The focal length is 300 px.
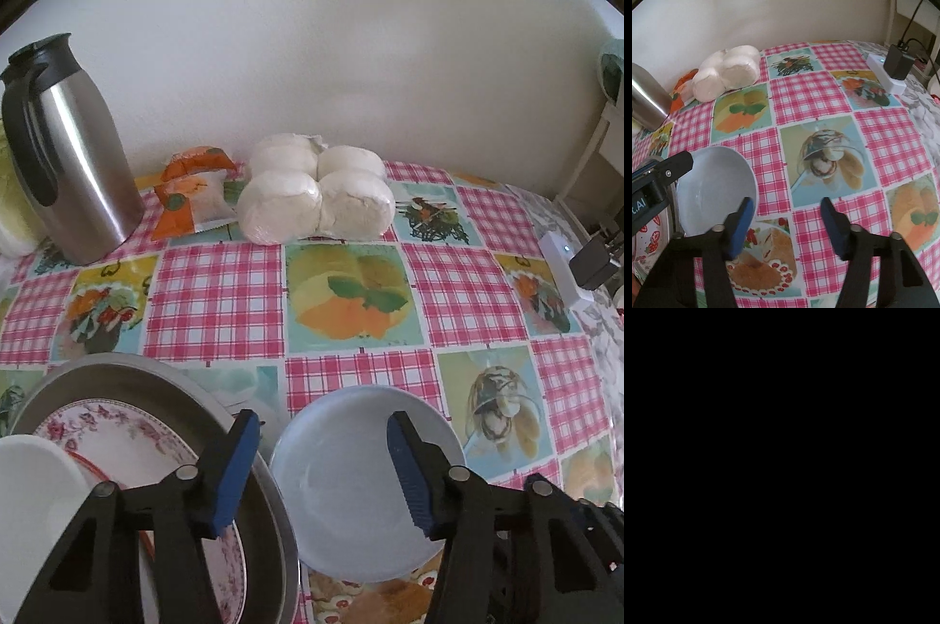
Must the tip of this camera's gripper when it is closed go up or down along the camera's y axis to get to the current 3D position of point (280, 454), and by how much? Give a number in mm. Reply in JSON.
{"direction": "down", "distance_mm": 29}

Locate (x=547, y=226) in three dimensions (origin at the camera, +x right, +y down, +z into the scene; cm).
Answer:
(39.3, -15.7, 36.4)

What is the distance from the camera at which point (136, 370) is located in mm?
159

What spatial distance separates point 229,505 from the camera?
7.1 centimetres

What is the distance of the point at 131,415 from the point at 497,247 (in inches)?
16.08

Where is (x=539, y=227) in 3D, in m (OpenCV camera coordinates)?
(0.360, -0.146, 0.355)

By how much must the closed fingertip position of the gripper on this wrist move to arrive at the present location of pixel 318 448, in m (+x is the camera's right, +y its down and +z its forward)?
(0.000, 0.035, 0.036)

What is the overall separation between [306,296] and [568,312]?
0.333 meters

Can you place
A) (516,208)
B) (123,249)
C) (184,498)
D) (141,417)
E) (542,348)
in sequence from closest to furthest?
(184,498) < (141,417) < (542,348) < (123,249) < (516,208)

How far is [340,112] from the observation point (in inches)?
14.02

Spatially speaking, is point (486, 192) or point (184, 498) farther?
point (486, 192)

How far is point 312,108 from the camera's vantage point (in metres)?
0.349

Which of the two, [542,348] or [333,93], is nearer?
[542,348]

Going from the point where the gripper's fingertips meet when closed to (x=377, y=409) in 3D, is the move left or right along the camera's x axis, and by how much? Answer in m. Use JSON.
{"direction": "right", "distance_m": 0.035}

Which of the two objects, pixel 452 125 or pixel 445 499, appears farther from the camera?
pixel 452 125

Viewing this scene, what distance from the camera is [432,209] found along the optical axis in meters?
0.340

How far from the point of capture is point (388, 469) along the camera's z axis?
0.531ft

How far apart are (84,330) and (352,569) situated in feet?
0.977

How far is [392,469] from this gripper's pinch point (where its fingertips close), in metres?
0.078

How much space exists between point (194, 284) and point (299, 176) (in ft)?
0.441

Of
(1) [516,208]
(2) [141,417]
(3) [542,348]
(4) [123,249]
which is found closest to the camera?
(2) [141,417]

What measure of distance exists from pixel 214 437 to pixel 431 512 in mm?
118

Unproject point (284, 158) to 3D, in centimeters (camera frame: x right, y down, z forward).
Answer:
(-2.7, -14.9, 25.6)

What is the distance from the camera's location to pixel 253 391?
0.213 meters

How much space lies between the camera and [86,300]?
24.7 cm

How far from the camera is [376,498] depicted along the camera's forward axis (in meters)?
0.152

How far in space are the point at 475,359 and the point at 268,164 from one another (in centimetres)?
26.0
